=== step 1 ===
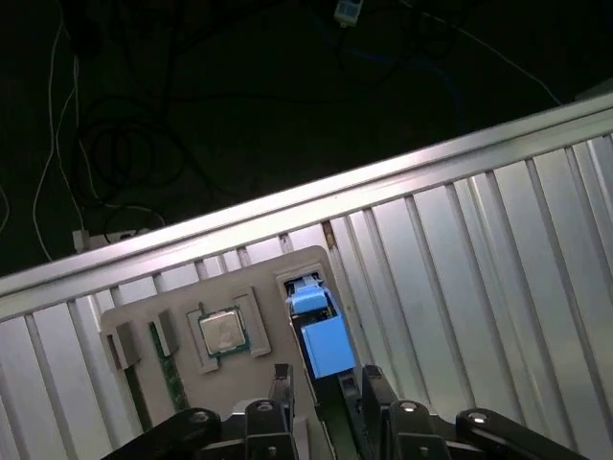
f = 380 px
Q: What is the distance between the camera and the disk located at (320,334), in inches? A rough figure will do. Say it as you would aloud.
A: seven inches
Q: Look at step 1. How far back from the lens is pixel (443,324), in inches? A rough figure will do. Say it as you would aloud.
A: fourteen inches
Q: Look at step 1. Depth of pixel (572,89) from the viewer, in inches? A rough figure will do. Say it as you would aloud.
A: forty-seven inches
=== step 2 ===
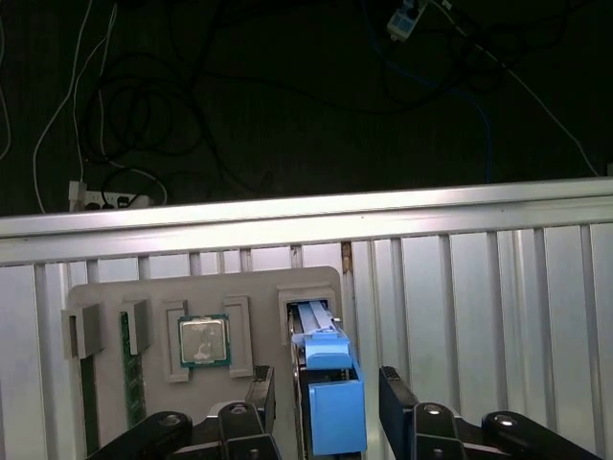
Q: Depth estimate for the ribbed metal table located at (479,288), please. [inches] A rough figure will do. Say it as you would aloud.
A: twelve inches
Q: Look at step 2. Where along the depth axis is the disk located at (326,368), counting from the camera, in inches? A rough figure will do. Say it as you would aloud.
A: six inches
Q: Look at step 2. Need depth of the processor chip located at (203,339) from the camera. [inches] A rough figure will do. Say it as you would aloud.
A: eleven inches
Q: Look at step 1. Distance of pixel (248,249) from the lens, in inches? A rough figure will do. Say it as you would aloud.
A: thirteen inches
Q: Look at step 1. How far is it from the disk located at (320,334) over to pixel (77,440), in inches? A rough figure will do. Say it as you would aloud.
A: twelve inches
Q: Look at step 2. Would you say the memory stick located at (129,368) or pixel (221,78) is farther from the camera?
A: pixel (221,78)
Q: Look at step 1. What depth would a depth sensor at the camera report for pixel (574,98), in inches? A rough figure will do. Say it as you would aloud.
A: forty-seven inches
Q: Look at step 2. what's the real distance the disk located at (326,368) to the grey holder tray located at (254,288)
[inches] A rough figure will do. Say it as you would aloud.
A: six inches
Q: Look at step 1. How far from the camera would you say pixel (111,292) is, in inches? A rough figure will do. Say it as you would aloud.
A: thirteen inches
